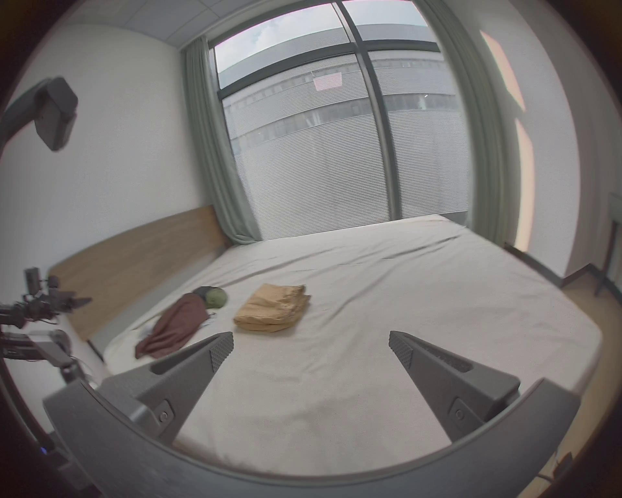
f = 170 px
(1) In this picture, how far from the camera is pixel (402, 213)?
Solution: 132.8 centimetres
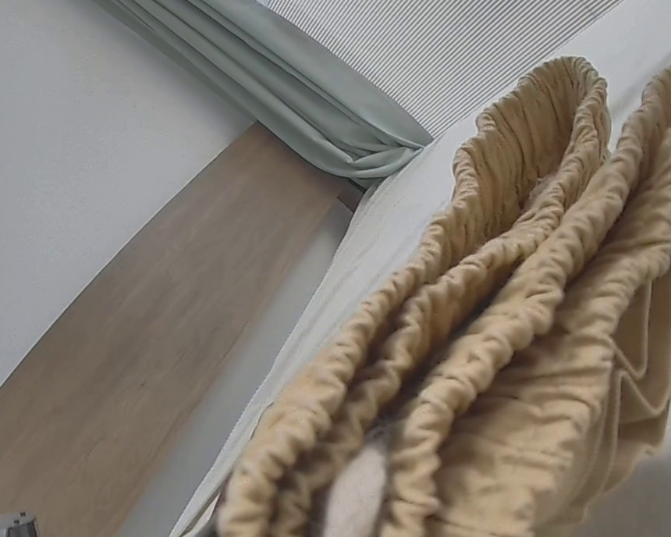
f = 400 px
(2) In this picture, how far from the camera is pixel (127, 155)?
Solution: 111.9 centimetres
